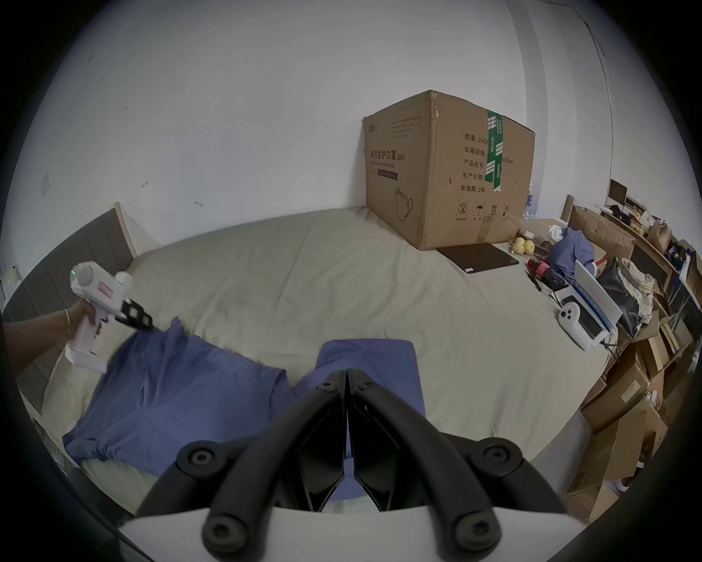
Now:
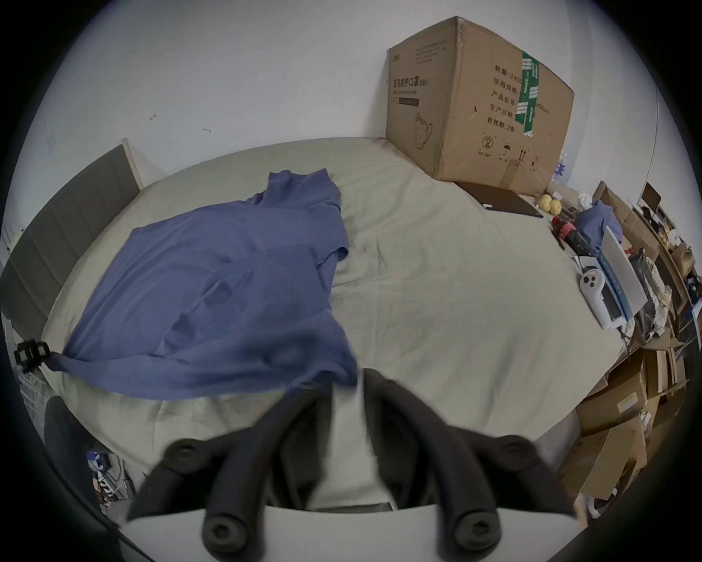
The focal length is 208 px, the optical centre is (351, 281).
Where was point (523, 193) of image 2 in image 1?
[497, 241]
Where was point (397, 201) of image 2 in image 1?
[392, 283]
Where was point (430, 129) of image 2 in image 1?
[410, 203]
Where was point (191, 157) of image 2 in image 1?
[184, 230]
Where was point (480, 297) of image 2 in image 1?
[472, 361]
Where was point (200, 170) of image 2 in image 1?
[196, 246]
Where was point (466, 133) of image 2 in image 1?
[444, 204]
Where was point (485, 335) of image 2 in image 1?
[480, 392]
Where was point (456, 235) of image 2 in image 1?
[447, 309]
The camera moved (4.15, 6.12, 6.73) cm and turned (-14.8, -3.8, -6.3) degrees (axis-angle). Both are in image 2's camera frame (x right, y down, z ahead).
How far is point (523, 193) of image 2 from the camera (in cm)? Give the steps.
Match in image 1: (497, 241)
Lens distortion: too large to triangulate
Estimated depth ≈ 54.6 cm
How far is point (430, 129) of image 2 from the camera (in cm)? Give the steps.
Match in image 1: (410, 203)
Lens distortion: too large to triangulate
Estimated depth ≈ 48.2 cm
